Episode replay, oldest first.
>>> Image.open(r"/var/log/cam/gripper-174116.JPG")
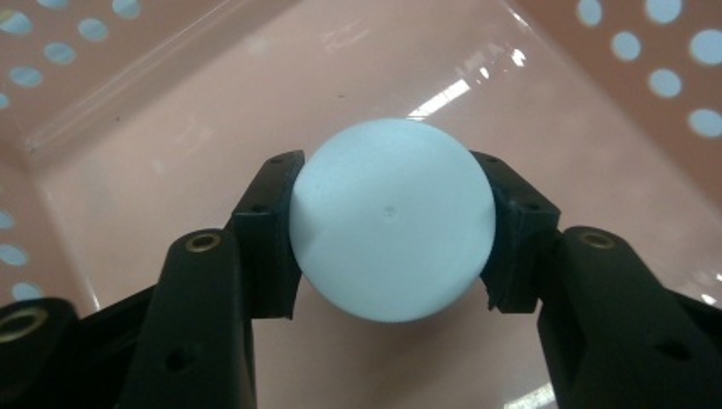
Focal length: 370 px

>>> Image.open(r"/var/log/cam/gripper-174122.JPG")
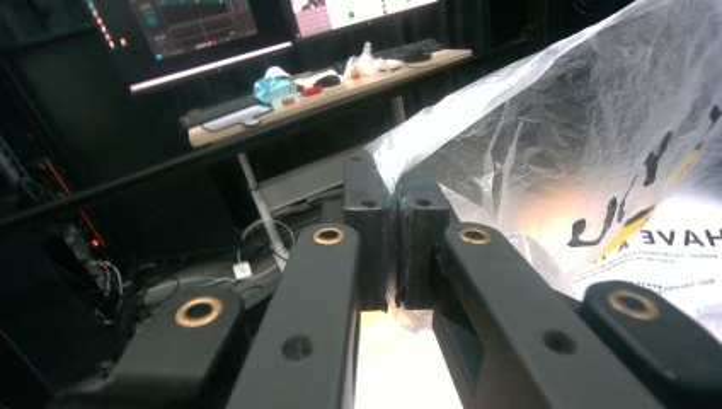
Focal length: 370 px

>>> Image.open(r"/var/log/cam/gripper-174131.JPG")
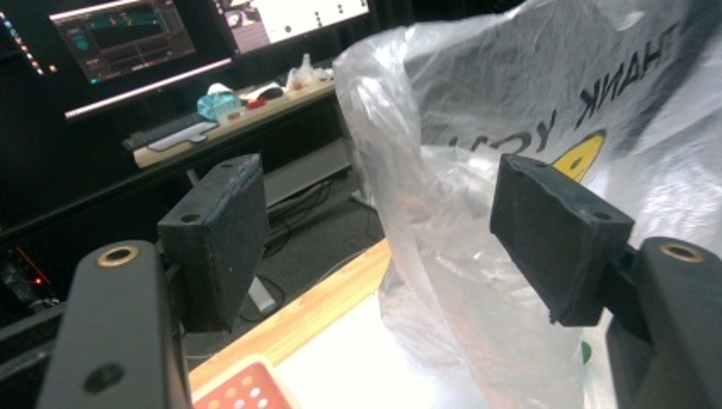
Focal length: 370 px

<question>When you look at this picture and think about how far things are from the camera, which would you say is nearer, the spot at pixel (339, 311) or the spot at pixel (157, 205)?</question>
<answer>The spot at pixel (339, 311), by the look of it.</answer>
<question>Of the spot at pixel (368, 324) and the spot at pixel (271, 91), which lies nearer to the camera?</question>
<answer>It looks like the spot at pixel (368, 324) is nearer.</answer>
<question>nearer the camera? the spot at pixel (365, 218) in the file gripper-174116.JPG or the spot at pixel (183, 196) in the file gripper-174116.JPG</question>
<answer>The spot at pixel (365, 218) in the file gripper-174116.JPG is nearer.</answer>
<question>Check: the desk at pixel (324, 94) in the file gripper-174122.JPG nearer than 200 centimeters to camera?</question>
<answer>yep</answer>
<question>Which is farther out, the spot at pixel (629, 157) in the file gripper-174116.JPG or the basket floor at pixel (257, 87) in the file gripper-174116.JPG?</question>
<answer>the basket floor at pixel (257, 87) in the file gripper-174116.JPG</answer>
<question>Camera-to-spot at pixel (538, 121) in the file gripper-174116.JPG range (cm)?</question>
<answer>The depth is 12.7 centimeters.</answer>
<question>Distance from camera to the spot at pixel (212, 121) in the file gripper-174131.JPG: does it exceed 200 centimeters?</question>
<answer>nope</answer>
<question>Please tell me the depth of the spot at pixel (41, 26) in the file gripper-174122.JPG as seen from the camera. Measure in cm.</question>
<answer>138.9 centimeters, roughly.</answer>
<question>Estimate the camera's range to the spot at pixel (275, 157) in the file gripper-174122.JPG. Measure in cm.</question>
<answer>Estimated at 159.6 centimeters.</answer>
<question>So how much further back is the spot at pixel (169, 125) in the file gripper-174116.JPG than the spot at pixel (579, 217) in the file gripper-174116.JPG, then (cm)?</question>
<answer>by 2.9 centimeters</answer>
